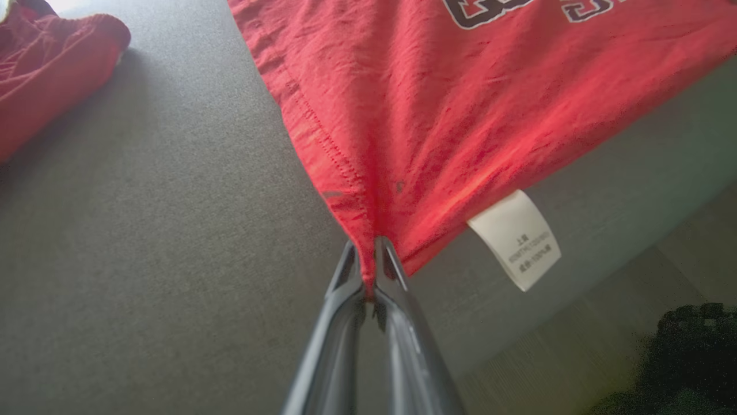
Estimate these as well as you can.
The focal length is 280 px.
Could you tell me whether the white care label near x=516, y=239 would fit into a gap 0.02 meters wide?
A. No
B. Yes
A
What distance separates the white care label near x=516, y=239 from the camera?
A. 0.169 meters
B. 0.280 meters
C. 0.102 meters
C
